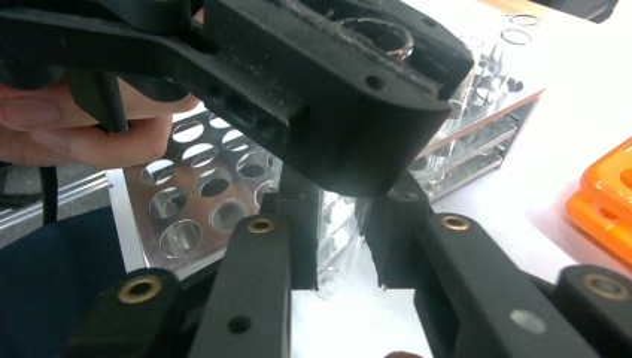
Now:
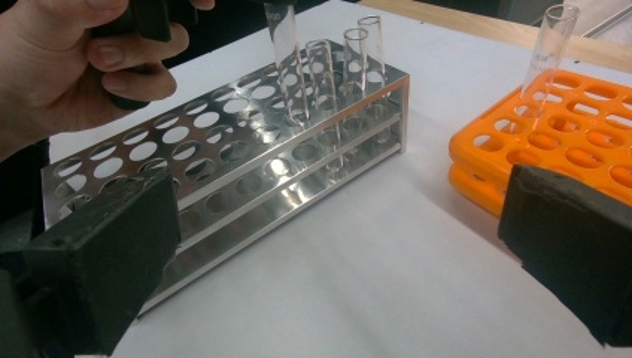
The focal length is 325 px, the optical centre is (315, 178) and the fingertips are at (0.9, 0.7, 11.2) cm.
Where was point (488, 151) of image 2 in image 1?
[629, 187]
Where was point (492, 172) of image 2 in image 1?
[628, 211]
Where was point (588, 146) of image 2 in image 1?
out of view
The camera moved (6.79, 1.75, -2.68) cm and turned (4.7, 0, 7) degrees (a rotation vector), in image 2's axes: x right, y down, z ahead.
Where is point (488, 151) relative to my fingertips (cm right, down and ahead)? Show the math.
Match in image 1: (629, 187)
Lens distortion: small
With the camera's turn undone = (629, 187) rotated by (-4.7, 0, -7) degrees = (630, 175)
Parallax in x = 630 − 488 = 142 px
Pixels from centre = 630 − 315 = 315 px
Depth = (focal length × move right − pixels from centre × move ahead) ÷ parallax = (325 × 6.79 − 315 × (-2.68)) ÷ 142 = (2206.75 − (-844.2)) ÷ 142 = 3050.95 ÷ 142 = 21.5 cm
Right of the camera = (x − centre x) × depth ÷ focal length = (488 − 315) × 21.5 ÷ 325 = 11.4 cm
Down from the camera = (y − centre y) × depth ÷ focal length = (151 − 178) × 21.5 ÷ 325 = -1.8 cm
From the fingertips = (right, down, depth) − fingertips = (11.4, -1.8, 21.5) − (0.9, 0.7, 11.2) = (10.5, -2.5, 10.3) cm
Between the fingers? no
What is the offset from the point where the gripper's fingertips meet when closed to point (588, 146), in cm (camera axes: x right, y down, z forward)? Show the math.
Match in image 1: out of view, so can't triangulate
Depth ≈ 18.9 cm
Right of the camera = (x − centre x) × depth ÷ focal length = (588 − 315) × 18.9 ÷ 325 = 15.9 cm
Down from the camera = (y − centre y) × depth ÷ focal length = (146 − 178) × 18.9 ÷ 325 = -1.9 cm
From the fingertips = (right, down, depth) − fingertips = (15.9, -1.9, 18.9) − (0.9, 0.7, 11.2) = (15.0, -2.6, 7.7) cm
Between the fingers? no
